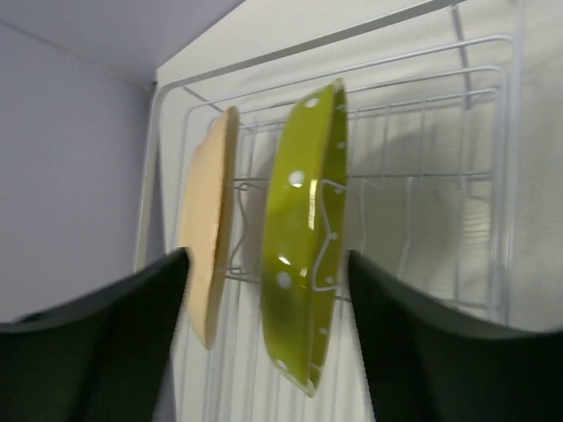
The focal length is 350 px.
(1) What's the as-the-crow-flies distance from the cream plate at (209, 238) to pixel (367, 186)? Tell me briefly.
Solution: I get 170 millimeters.
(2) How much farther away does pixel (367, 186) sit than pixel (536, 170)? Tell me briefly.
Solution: The gap is 77 millimeters.
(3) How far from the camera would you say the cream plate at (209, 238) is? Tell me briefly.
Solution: It's 215 millimeters away.
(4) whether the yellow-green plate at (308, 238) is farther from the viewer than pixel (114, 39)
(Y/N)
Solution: N
